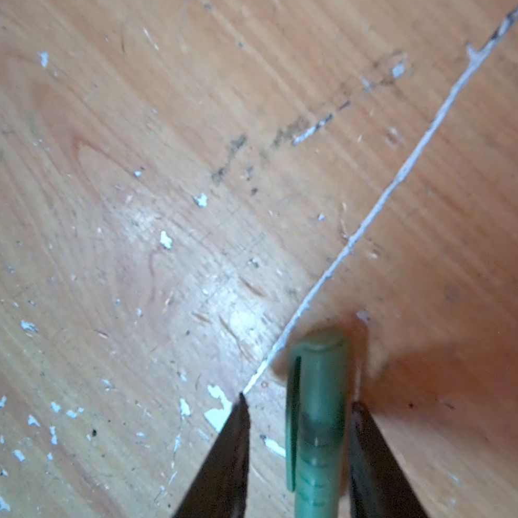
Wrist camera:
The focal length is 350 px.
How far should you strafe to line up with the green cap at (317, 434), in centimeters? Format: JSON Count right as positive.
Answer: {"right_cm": 0.6}
